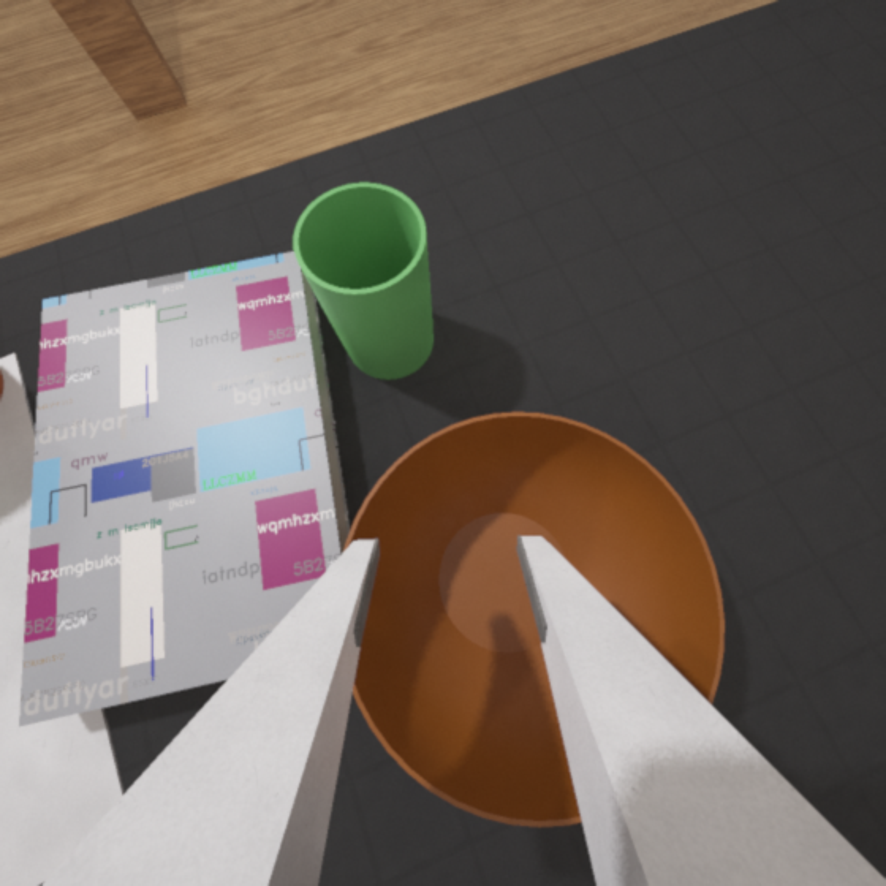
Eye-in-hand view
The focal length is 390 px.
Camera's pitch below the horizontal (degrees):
75 deg
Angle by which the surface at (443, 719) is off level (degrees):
61 deg
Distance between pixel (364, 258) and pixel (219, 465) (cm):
14 centimeters
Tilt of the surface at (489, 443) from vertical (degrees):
22 deg
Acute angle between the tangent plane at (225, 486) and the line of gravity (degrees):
90 deg
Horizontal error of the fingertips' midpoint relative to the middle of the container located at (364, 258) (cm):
14 centimeters
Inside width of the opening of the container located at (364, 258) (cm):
5 centimeters
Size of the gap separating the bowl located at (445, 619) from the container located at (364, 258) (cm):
6 centimeters
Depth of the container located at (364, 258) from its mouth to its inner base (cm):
8 centimeters
